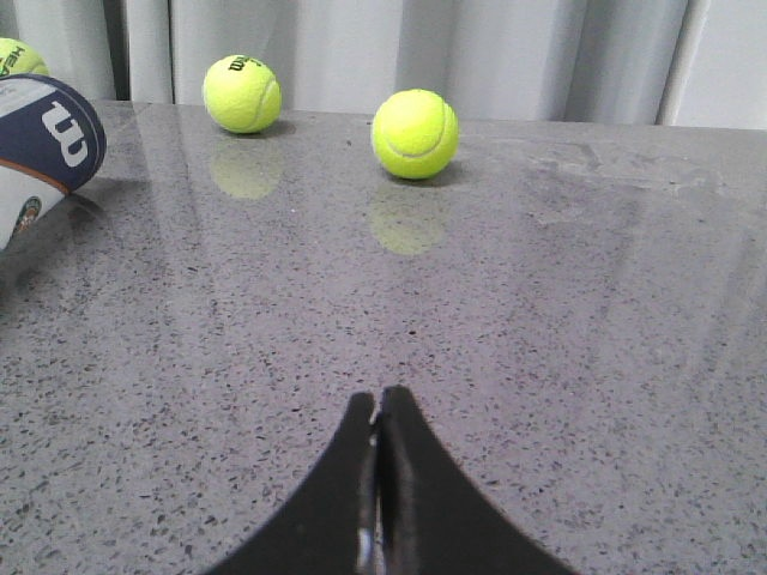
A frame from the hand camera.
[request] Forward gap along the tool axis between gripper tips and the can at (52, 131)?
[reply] 9 inches
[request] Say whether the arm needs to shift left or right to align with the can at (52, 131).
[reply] left
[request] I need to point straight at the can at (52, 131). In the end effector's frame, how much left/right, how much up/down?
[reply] left 7 inches / up 1 inch
